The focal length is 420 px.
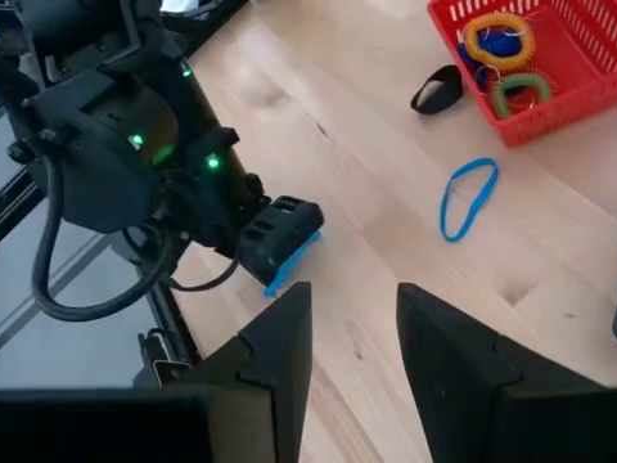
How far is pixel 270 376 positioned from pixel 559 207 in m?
0.311

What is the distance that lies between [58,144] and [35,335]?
203.8 centimetres

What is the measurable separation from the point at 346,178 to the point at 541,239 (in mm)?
177

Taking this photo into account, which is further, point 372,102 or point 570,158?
point 372,102

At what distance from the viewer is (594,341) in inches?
10.32

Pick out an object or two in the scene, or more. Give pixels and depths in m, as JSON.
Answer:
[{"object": "small black clip", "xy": [437, 89], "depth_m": 0.371}]

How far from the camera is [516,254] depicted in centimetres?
30.4

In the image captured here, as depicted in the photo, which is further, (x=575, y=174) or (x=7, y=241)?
(x=7, y=241)

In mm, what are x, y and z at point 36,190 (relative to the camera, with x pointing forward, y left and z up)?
(630, 405, 60)

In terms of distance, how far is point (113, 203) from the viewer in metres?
0.230

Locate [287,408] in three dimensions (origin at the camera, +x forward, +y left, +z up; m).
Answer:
(0.068, 0.003, -0.029)

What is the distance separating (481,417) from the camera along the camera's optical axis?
0.064 metres

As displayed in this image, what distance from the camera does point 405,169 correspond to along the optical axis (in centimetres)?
37.5

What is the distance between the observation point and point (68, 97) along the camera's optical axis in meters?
0.208

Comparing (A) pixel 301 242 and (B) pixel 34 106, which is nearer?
(B) pixel 34 106

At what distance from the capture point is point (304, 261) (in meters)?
0.387

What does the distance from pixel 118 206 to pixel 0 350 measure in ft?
7.305

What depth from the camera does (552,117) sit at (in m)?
0.302
